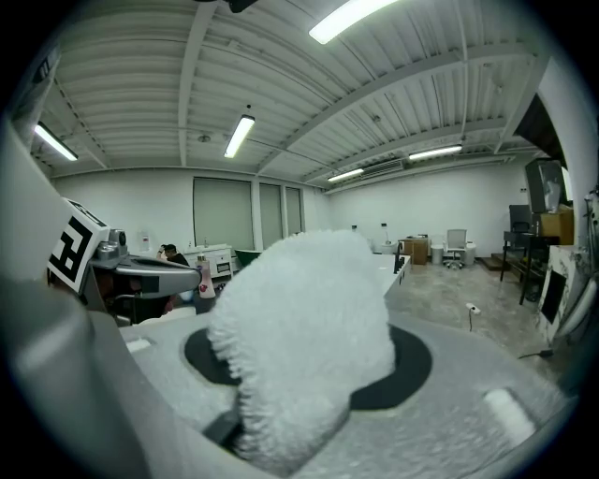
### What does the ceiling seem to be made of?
Corrugated metal with beams

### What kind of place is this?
It is a large indoor workspace or lab with white walls, desks and a bare hard floor.

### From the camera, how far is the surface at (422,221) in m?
around 3.36 metres

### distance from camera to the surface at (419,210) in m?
around 3.38 metres

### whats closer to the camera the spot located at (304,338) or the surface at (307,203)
the spot located at (304,338)

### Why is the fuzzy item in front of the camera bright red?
It isn't red; it's white.

